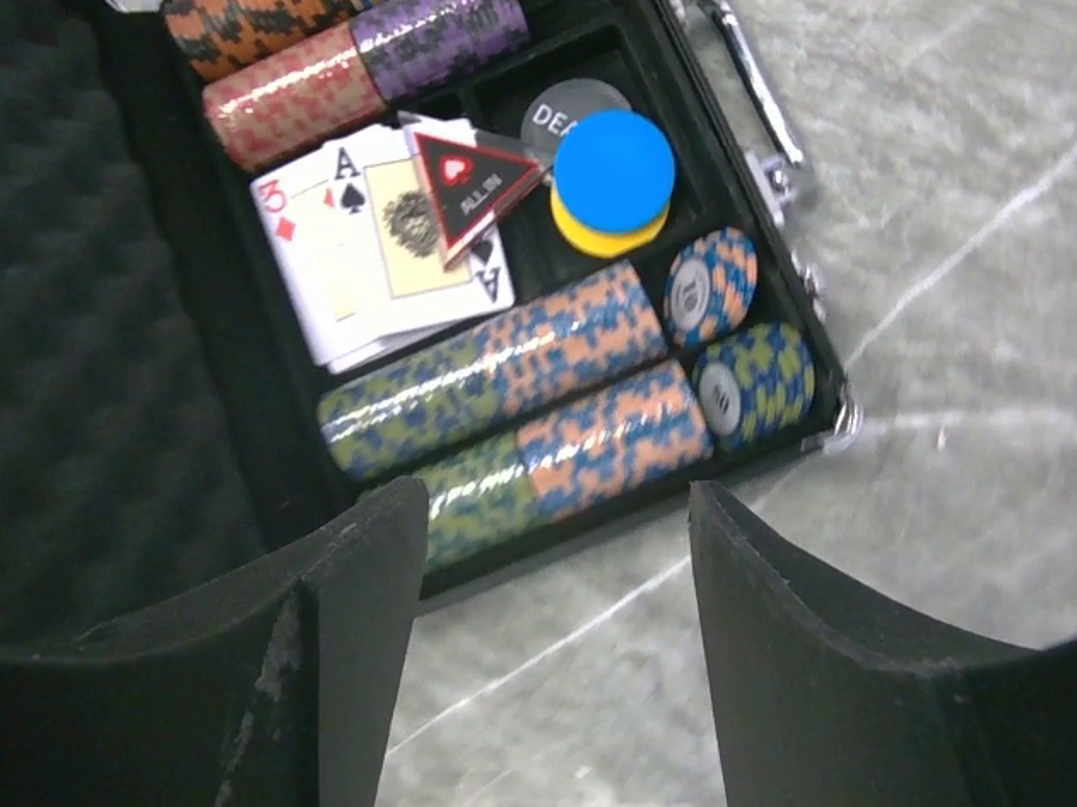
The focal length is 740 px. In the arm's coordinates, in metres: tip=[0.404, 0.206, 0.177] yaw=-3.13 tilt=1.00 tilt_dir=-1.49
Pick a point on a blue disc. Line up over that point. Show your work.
Blue disc: pixel (616, 158)
Going straight down, the gripper lands at: (608, 496)
Error right in the picture ≈ 0.004 m
Error up in the picture ≈ 0.137 m
Picture right, in the arm's axes = (cos(yaw), sin(yaw)) = (cos(-3.13), sin(-3.13)) = (-1.000, -0.012)
Picture up, in the arm's axes = (-sin(yaw), cos(yaw)) = (0.012, -1.000)
Move = error right * picture right + error up * picture up = 0.004 * (-1.000, -0.012) + 0.137 * (0.012, -1.000) = (-0.002, -0.137) m
New position = tip + move = (0.404, 0.206) + (-0.002, -0.137) = (0.402, 0.069) m
Length of the move = sqrt((-0.002)^2 + (-0.137)^2) = 0.137 m
Lined up to begin with (within 0.02 m)? 0.137 >= 0.02, so no
